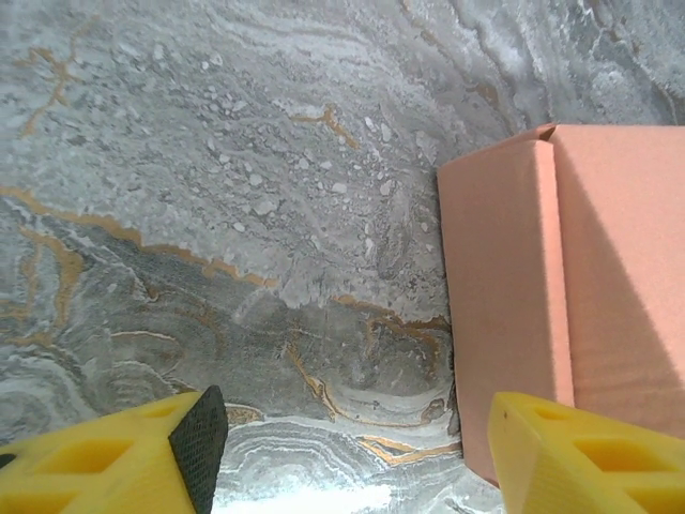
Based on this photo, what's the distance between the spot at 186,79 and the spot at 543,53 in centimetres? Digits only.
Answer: 13.2
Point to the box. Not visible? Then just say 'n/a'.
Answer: 578,268
